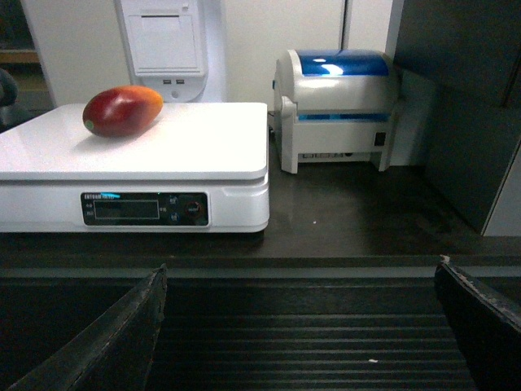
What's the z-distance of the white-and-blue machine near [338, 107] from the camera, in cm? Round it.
From the lens, the white-and-blue machine near [338, 107] is about 47 cm away.
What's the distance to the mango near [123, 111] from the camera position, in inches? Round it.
Relative to the camera, the mango near [123, 111] sits at a depth of 15 in.
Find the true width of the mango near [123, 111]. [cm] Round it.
A gripper closing on the mango near [123, 111] needs an opening of about 7 cm.
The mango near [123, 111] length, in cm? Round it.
The physical length of the mango near [123, 111] comes to roughly 10 cm.
